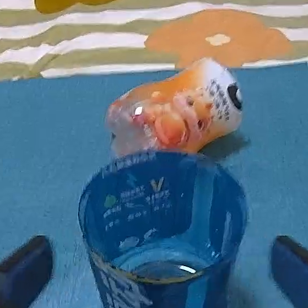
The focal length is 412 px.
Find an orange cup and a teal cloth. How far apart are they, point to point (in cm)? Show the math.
Orange cup: pixel (181, 117), depth ≈ 25.2 cm
Teal cloth: pixel (21, 136), depth ≈ 33.3 cm
Difference in the image plane ≈ 12.9 cm
Depth difference = 33.3 − 25.2 = 8.1 cm
Straight-line distance = √(difference in the image plane² + depth difference²) = √(12.9² + 8.1²) = 15.2 cm
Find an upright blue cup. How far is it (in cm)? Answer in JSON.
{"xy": [164, 253], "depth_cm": 20.3}
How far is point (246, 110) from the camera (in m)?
0.34
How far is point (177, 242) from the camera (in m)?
0.20
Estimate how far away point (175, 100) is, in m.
0.25
